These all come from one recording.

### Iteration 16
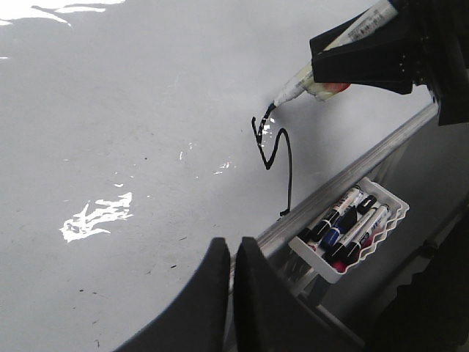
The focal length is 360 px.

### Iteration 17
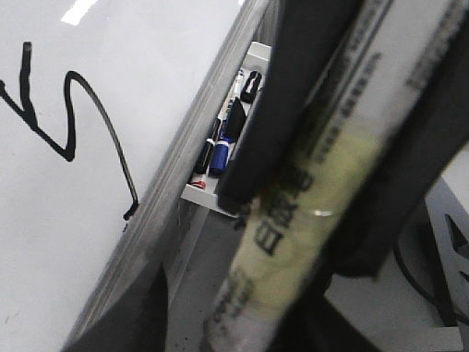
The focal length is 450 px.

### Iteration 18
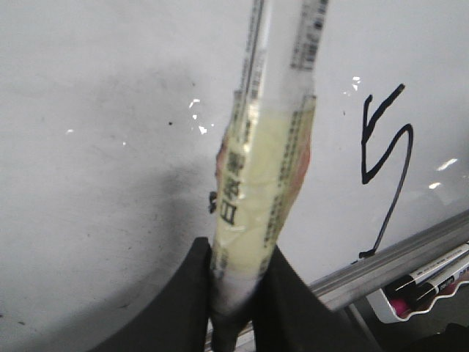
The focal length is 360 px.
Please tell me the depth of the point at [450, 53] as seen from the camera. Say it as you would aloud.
one hundred ninety-nine millimetres
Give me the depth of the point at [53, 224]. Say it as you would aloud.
one hundred twenty millimetres
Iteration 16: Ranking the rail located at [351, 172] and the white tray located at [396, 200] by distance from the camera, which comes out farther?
the white tray
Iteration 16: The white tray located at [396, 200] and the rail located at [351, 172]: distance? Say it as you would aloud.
two hundred sixty-six millimetres
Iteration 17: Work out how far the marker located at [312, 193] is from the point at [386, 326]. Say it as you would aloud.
one thousand one hundred forty-nine millimetres
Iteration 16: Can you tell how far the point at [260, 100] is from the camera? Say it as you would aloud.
three hundred six millimetres
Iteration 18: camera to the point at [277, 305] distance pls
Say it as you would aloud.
seventy-six millimetres
